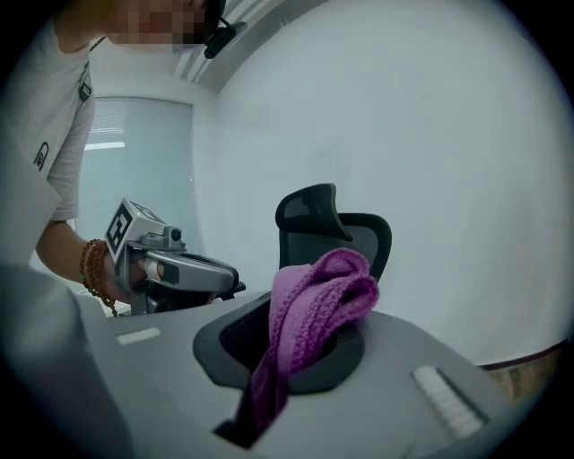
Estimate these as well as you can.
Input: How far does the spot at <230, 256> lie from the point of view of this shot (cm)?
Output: It's 144.6 centimeters away.
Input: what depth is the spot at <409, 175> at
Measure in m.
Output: Looks like 0.458 meters.
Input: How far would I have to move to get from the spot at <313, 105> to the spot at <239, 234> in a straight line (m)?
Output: Straight line: 1.213 meters.
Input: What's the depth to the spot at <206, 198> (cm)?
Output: Maybe 130.2 centimeters.
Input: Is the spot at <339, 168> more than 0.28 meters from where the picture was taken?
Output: Yes.
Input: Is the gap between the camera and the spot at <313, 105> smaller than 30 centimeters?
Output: No.
